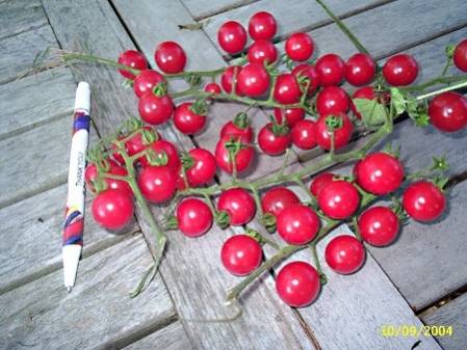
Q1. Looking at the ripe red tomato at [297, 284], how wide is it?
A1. ~2.8 cm

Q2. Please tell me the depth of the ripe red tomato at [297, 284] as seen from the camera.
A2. ~47.9 cm

